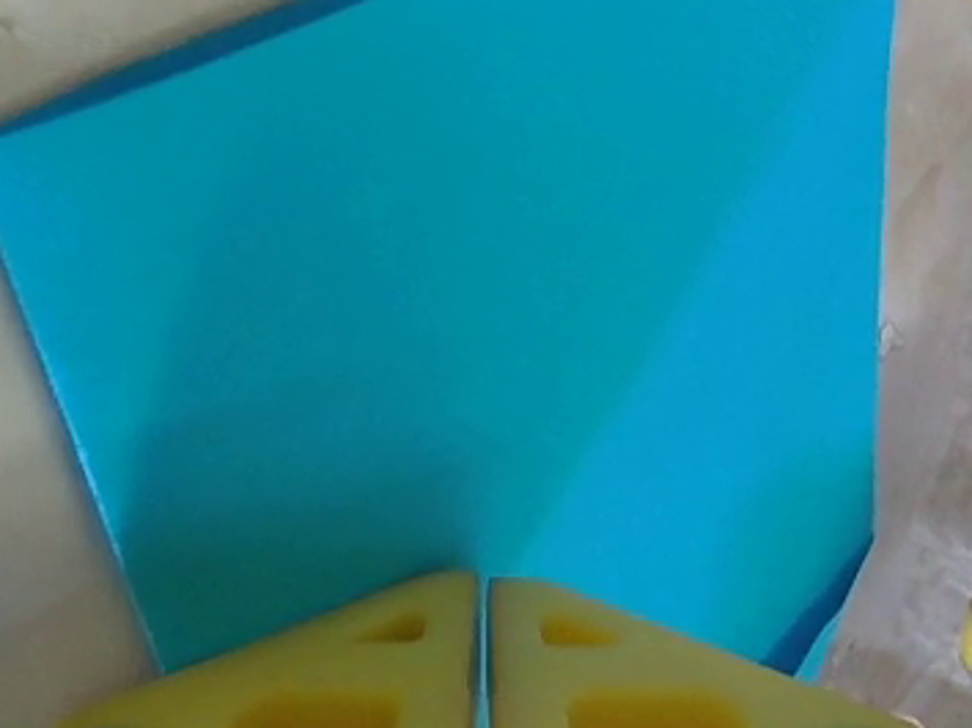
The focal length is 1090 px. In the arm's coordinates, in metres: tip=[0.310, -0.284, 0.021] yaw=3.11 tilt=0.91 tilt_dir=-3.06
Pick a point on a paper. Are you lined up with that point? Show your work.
Paper: pixel (468, 265)
Spot straight below the gripper: (427, 596)
Gap right in the image ≈ 0.000 m
Gap up in the image ≈ 0.034 m
Image right, in the arm's axes = (cos(yaw), sin(yaw)) = (cos(3.11), sin(3.11)) = (-1.000, 0.032)
Image up, in the arm's axes = (-sin(yaw), cos(yaw)) = (-0.032, -1.000)
Move = gap right × image right + gap up × image up = 0.000 × (-1.000, 0.032) + 0.034 × (-0.032, -1.000) = (-0.001, -0.034) m
New position = tip + move = (0.310, -0.284) + (-0.001, -0.034) = (0.309, -0.318) m
Distance to move = √((-0.001)² + (-0.034)²) = 0.034 m
Lined up (within 0.02 m)? 0.034 ≥ 0.02, so no
